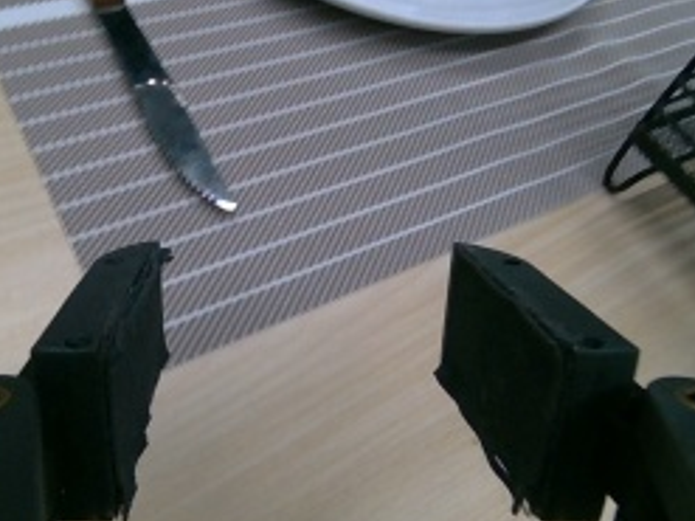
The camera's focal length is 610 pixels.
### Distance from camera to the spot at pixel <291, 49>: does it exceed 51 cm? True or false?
false

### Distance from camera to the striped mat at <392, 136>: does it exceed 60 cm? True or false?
false

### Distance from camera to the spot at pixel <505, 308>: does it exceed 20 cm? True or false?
false

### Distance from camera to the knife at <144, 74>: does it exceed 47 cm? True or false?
false

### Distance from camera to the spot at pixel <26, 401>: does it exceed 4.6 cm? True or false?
true

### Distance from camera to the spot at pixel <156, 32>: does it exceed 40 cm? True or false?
false

